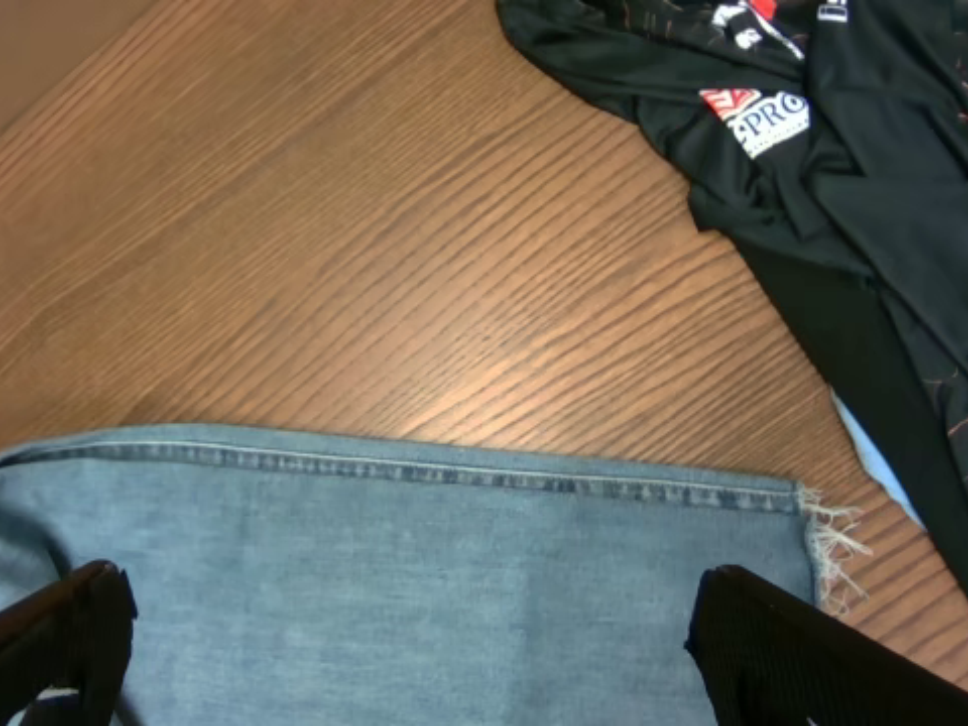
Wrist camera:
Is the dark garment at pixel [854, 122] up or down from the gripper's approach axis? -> Up
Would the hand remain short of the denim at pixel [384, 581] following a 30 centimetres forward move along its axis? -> No
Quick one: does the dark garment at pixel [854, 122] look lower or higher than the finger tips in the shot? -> Higher
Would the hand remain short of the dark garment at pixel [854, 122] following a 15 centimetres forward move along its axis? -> Yes
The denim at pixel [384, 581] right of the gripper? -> No
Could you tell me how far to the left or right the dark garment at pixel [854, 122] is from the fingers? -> 0.219 metres right
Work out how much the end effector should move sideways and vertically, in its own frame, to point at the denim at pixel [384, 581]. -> 0.017 metres left, 0.200 metres down
